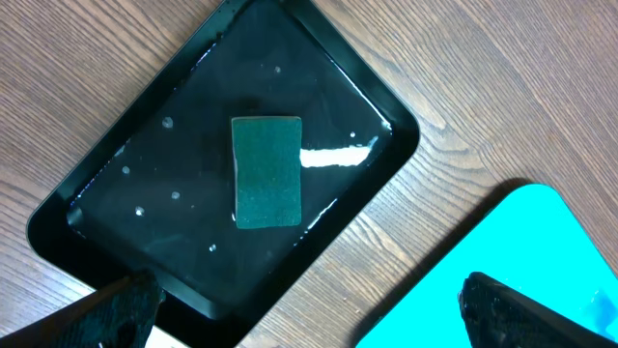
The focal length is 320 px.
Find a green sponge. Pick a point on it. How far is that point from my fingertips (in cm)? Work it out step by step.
Where the fingertips would meet: pixel (307, 286), depth ≈ 9.5 cm
Green sponge: pixel (265, 135), depth ≈ 24.9 cm
Ahead = object depth - fingertip depth = 24.9 - 9.5 = 15.4 cm
Right of the fingertips ≈ -3.5 cm
Down from the fingertips ≈ -6.5 cm
Total distance = sqrt(ahead^2 + right^2 + down^2) = sqrt(15.4^2 + (-3.5)^2 + (-6.5)^2) = 17.1 cm
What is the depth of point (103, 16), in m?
0.239
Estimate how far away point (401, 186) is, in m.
0.318
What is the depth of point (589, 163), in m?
0.359
